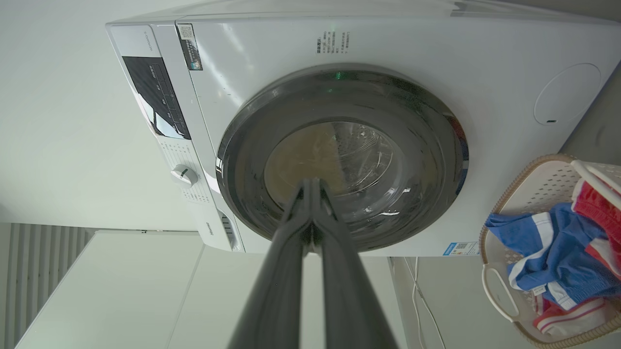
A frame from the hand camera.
The point at <327, 134> is at a depth of 470 mm.
The point at <247, 42> is at a depth of 342 mm.
The point at <151, 43> is at a depth of 348 mm.
The point at <269, 75> is at a depth of 372 mm.
The point at <386, 240> is at a depth of 599 mm.
The point at <466, 157> is at a depth of 416 mm.
The distance between the lens and the point at <211, 98> is 401 mm.
